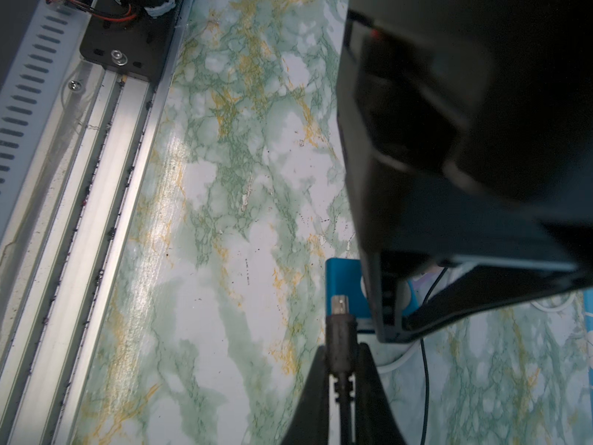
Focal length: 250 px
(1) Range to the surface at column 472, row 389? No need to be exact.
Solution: Depth: 34 centimetres.
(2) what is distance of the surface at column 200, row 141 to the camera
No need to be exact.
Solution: Maybe 30 centimetres.
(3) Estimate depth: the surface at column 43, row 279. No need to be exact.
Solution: 26 centimetres, roughly.
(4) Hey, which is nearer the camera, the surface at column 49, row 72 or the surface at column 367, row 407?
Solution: The surface at column 367, row 407 is closer.
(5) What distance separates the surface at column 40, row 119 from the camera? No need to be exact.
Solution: 28 centimetres, roughly.
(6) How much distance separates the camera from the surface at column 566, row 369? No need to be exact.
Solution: Maybe 38 centimetres.
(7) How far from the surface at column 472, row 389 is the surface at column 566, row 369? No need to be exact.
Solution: About 22 centimetres.
